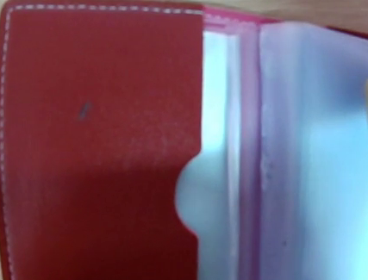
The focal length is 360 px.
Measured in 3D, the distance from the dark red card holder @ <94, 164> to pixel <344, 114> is three inches.
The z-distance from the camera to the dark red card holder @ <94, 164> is four inches.
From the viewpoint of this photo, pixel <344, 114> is four inches away.
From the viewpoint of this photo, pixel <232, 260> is four inches away.
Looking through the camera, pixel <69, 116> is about four inches away.
